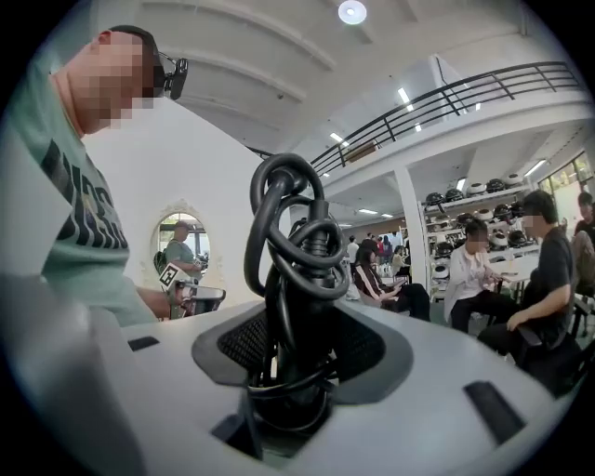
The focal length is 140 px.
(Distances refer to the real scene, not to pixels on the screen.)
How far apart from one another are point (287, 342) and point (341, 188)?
10.654ft

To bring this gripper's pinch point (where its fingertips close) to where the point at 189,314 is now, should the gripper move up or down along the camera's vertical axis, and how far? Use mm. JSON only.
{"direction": "down", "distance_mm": 144}

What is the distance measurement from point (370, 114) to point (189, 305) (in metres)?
6.65

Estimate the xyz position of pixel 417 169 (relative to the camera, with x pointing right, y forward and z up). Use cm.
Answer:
(218.9, 206.4, 118.7)

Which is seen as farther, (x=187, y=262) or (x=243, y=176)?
(x=243, y=176)

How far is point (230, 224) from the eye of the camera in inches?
43.79

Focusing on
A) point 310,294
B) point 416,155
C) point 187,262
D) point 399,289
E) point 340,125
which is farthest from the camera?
point 340,125

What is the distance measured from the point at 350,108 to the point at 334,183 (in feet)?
11.69

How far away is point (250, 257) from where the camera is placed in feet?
0.24

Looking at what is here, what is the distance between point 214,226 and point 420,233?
2715mm

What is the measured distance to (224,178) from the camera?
113.4 cm

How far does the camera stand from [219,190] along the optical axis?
1.09 metres

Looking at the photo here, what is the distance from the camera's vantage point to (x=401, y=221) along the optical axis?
5611 mm

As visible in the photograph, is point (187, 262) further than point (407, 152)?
No

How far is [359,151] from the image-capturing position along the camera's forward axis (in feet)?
9.14

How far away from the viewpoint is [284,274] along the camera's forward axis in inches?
2.95

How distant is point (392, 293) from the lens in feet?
3.83

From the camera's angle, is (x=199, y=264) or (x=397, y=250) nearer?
(x=199, y=264)

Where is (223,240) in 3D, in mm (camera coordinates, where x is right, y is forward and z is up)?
(-634, 1056, -62)

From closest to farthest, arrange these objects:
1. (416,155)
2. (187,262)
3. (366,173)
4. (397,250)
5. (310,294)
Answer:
(310,294) → (187,262) → (416,155) → (366,173) → (397,250)

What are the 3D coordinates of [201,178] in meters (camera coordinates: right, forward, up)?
(-0.850, 1.000, 0.456)

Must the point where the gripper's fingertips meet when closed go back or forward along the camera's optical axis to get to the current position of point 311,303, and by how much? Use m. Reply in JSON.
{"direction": "back", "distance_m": 0.030}

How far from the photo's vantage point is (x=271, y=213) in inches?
2.98

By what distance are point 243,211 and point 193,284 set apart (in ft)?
3.32

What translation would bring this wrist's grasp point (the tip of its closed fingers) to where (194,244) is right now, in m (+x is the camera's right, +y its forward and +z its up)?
(-0.808, 0.813, -0.041)

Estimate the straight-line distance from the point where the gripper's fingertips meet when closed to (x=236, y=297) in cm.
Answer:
117.5
